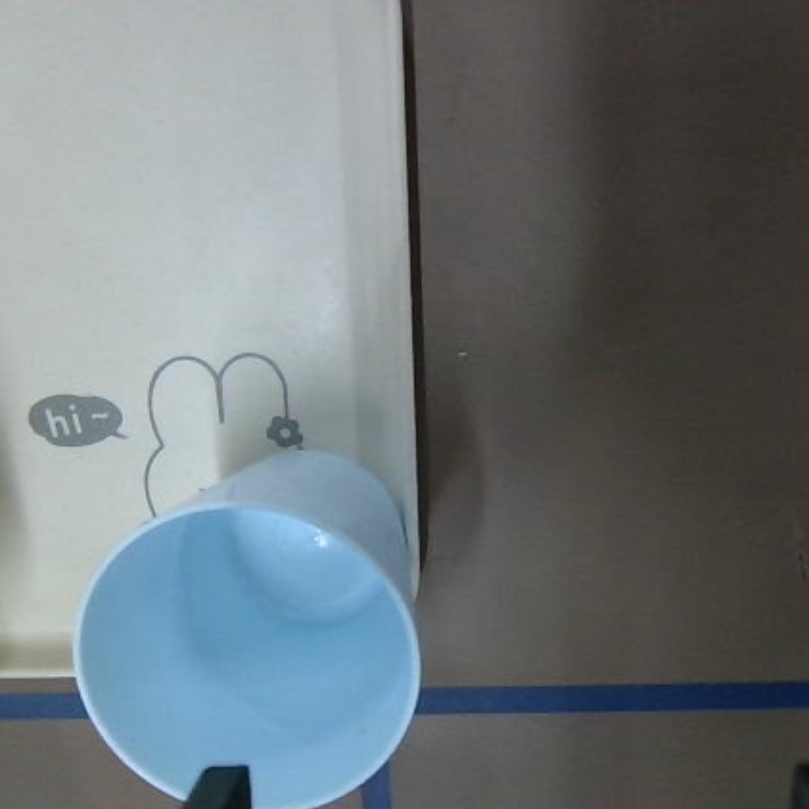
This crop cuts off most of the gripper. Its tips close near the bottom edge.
Q1. Robot self-check: advance 40 millimeters in gripper direction; still short of the cup near [246, 637]? (yes/no)
A1. Yes.

Q2. The cup near [246, 637] is on the left or the right of the end effector?
A2. left

